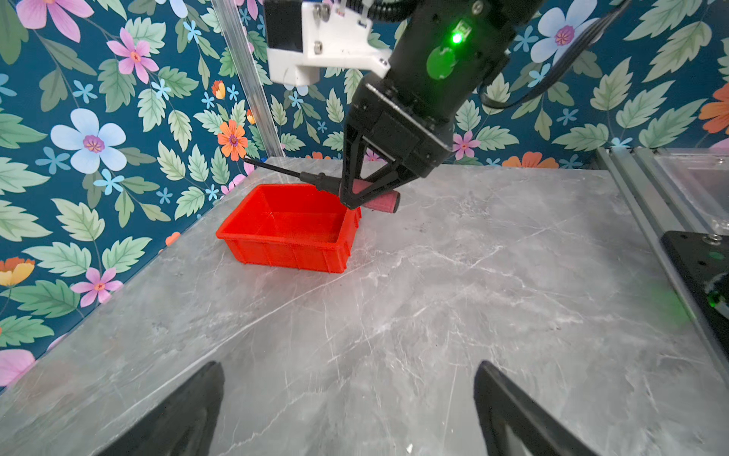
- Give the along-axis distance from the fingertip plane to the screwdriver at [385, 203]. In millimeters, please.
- roughly 151 mm
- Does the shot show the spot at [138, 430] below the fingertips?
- yes
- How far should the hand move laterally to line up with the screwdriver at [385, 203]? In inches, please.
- 1.0 in to the right
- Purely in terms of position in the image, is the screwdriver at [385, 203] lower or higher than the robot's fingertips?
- higher
